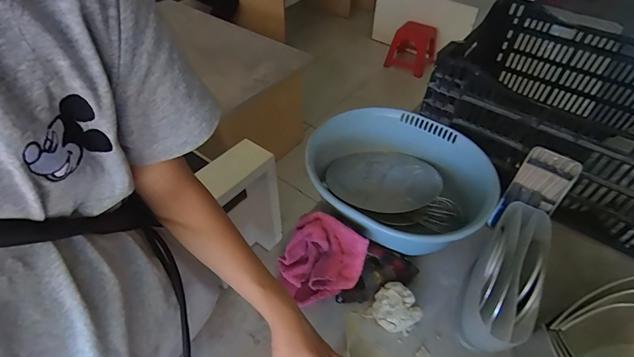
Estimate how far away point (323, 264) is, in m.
0.496
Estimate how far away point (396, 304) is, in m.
0.492
